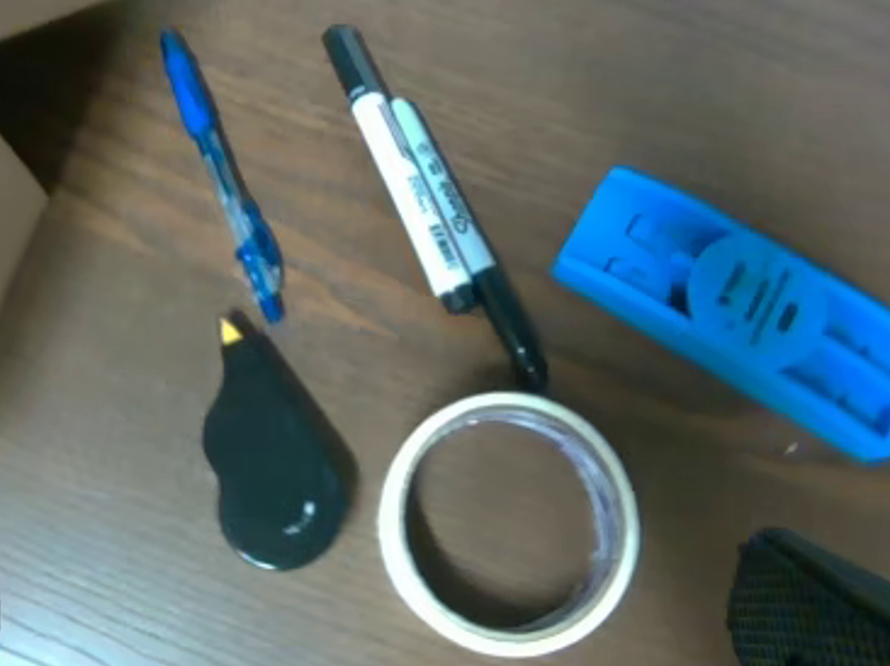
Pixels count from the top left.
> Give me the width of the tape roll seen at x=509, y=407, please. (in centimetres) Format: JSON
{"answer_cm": 8.9}
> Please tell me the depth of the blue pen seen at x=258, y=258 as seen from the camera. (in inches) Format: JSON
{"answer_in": 12.5}
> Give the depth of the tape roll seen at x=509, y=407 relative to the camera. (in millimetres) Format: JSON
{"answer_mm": 289}
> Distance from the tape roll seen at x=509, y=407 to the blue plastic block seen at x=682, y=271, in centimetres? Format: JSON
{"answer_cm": 8.9}
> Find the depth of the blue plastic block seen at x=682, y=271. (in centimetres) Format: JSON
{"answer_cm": 30.7}
